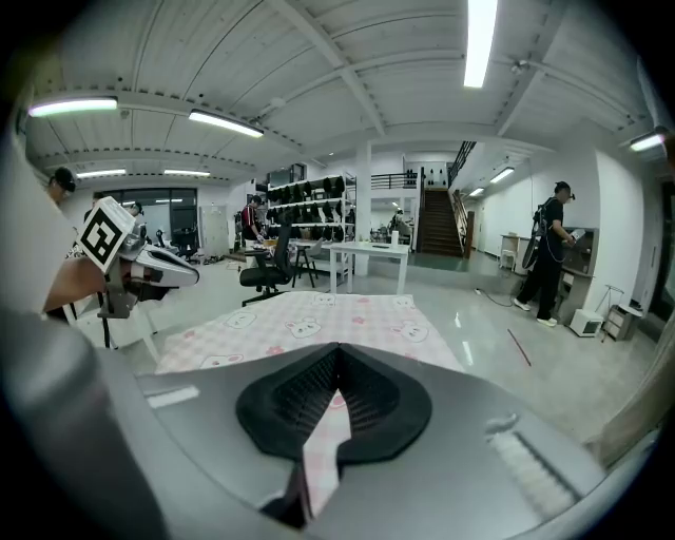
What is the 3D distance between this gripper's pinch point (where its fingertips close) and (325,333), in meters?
0.279

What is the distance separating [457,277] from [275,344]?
10.429 ft

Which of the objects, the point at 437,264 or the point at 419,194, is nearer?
the point at 437,264

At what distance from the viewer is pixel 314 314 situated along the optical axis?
44.2 centimetres

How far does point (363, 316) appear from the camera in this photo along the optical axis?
0.435m

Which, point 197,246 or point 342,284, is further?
point 197,246

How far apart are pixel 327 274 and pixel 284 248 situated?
1663mm

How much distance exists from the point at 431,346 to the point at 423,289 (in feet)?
8.285

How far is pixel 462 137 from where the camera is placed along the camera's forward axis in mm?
1863

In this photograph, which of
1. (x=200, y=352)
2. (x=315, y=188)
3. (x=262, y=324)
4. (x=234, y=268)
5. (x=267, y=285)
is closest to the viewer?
(x=200, y=352)

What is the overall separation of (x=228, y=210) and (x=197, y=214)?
3.757 feet

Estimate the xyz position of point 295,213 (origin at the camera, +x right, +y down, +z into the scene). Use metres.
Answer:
(-0.911, -1.065, 3.113)

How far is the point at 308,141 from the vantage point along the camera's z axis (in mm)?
3042

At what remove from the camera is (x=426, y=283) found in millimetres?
2777

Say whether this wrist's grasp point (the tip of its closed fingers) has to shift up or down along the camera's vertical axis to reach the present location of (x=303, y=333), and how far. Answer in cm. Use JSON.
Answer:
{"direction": "down", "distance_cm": 11.1}

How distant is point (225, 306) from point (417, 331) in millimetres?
2477

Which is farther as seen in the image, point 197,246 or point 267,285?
point 197,246

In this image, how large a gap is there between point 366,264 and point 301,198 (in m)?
1.923

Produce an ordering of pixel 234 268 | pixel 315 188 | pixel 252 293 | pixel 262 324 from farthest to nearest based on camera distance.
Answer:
pixel 234 268 → pixel 315 188 → pixel 252 293 → pixel 262 324

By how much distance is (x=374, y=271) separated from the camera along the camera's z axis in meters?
3.405

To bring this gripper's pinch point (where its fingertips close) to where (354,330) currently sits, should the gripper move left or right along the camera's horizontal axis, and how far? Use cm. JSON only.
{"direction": "right", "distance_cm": 4.3}

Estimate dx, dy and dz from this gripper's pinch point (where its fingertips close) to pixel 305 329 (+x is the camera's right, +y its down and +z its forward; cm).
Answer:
(-8.0, 10.7, 27.0)

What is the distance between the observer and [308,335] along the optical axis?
35.3 centimetres

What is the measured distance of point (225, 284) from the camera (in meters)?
2.769

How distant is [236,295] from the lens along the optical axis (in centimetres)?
229.6

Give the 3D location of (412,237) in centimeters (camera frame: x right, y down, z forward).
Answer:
(218.4, -83.4, 451.5)

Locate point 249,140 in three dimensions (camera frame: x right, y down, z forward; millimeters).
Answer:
(-1994, -2740, 2683)
